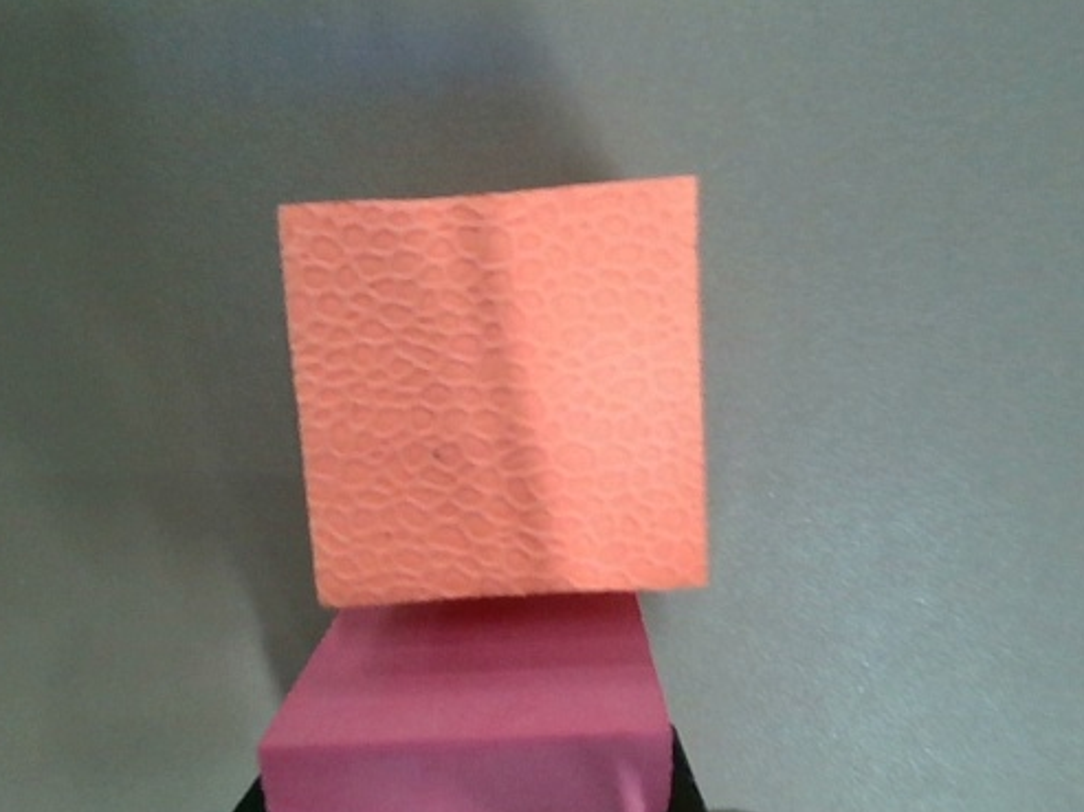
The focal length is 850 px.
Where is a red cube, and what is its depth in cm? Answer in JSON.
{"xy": [467, 799], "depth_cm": 12.7}
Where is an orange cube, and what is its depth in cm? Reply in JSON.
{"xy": [493, 392], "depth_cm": 12.1}
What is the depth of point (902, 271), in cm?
17.6
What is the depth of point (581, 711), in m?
0.130
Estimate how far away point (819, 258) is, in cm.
17.6
